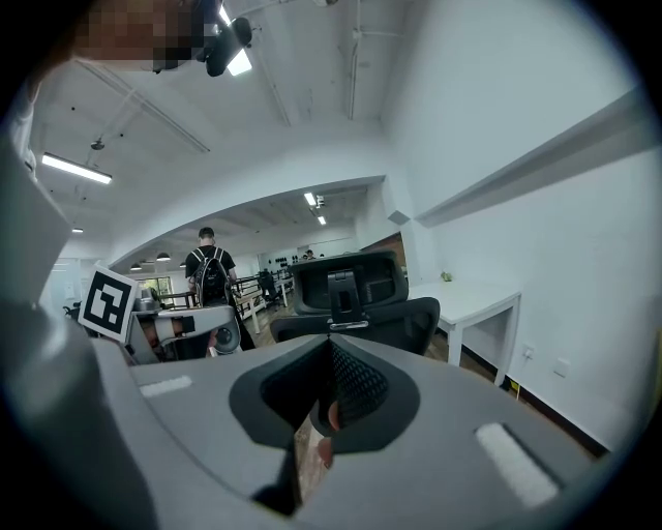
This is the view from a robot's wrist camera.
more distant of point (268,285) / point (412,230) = point (268,285)
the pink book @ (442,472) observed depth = not in view
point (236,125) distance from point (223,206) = 4 feet
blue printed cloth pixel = not in the image
